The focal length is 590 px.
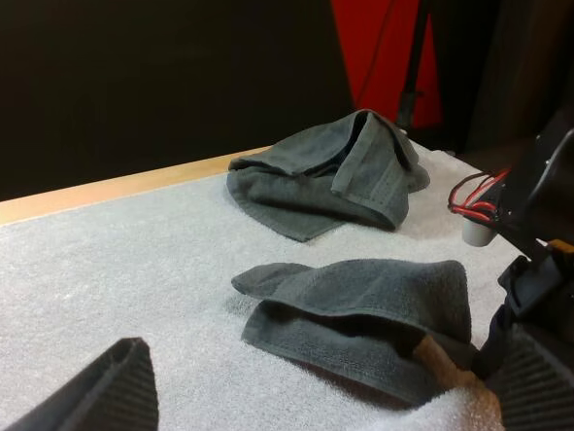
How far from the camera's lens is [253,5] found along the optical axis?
91.4cm

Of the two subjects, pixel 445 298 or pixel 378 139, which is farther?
pixel 378 139

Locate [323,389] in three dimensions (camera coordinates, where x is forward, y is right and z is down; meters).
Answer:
(0.485, 0.030, 0.143)

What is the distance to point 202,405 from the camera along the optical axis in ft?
1.535

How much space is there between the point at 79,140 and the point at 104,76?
0.098m

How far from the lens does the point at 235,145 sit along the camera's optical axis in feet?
3.270

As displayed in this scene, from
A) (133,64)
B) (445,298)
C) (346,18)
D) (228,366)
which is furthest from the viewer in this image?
(346,18)

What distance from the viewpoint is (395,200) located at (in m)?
0.689

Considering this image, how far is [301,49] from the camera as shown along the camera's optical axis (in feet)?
3.288

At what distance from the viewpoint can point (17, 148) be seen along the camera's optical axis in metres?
0.826

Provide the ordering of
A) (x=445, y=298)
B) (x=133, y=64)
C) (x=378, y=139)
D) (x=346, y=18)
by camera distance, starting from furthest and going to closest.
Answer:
(x=346, y=18), (x=133, y=64), (x=378, y=139), (x=445, y=298)

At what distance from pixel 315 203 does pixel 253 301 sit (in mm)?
164

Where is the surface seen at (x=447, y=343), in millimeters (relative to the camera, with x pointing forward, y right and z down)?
(444, 121, 97)

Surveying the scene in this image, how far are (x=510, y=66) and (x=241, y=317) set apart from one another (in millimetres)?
849

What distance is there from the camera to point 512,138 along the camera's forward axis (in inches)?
48.03

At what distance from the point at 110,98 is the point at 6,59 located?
0.139 meters

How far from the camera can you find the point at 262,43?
3.123ft

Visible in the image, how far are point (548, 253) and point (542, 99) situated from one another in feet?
3.101

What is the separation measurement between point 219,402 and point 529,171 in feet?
0.957

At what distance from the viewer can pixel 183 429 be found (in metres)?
0.447

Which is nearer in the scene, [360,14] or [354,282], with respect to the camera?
[354,282]

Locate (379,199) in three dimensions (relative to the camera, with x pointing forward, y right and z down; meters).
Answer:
(0.684, 0.107, -0.018)

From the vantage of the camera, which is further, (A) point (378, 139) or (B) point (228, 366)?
(A) point (378, 139)
